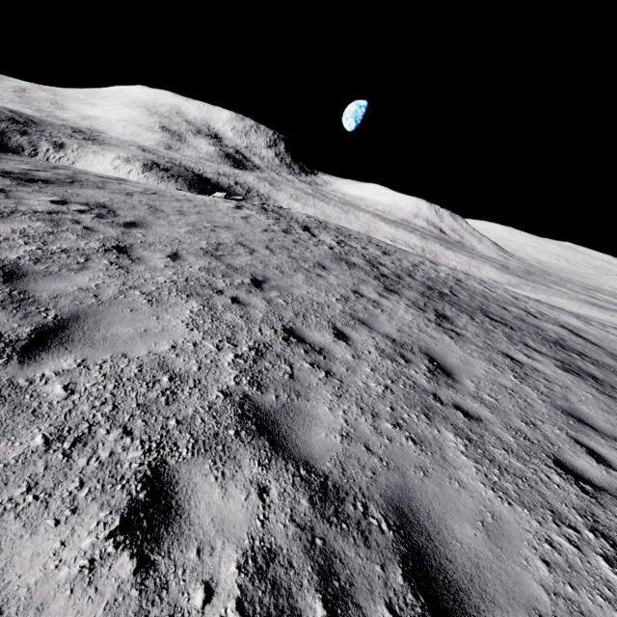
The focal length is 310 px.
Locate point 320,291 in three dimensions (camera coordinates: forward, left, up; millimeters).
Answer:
(7820, -305, 428)

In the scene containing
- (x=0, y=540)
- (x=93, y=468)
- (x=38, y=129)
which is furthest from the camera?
(x=38, y=129)

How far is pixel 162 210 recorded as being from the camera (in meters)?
11.0

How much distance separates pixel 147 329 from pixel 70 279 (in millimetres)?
1736

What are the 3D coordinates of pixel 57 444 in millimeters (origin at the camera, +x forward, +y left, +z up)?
(2227, 1813, -985)

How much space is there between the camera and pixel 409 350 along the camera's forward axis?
6.02 meters

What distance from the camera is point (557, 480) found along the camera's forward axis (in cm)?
364

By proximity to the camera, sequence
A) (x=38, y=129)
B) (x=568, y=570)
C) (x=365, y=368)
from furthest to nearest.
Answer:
1. (x=38, y=129)
2. (x=365, y=368)
3. (x=568, y=570)

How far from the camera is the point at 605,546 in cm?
291

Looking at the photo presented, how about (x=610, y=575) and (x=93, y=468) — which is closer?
(x=93, y=468)

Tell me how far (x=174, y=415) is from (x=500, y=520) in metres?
3.10

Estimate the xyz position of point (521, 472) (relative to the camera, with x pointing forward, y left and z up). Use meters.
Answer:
(3.55, -2.45, -1.89)

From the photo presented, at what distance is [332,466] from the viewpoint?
277cm

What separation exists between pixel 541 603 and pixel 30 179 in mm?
13710

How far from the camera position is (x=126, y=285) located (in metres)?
4.91

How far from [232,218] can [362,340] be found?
35.0 feet

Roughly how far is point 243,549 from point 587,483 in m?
4.28

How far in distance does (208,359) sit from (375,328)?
390 cm

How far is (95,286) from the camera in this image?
15.0ft

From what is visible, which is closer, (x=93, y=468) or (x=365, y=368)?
(x=93, y=468)

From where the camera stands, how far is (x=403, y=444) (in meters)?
3.36

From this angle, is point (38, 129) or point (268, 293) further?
point (38, 129)

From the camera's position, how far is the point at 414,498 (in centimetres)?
272
